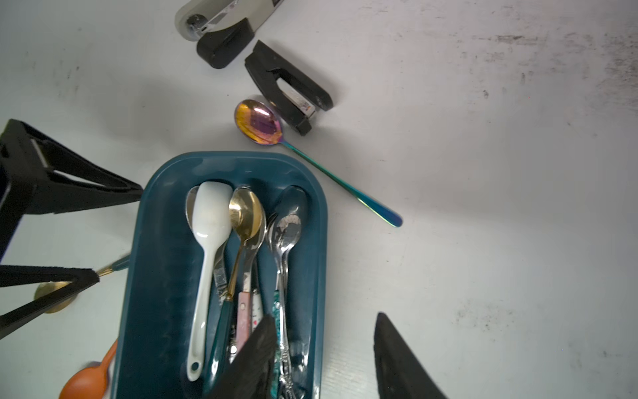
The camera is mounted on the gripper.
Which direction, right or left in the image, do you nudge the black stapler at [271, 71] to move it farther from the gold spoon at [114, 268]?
Right.
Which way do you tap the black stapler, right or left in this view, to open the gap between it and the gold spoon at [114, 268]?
Right.
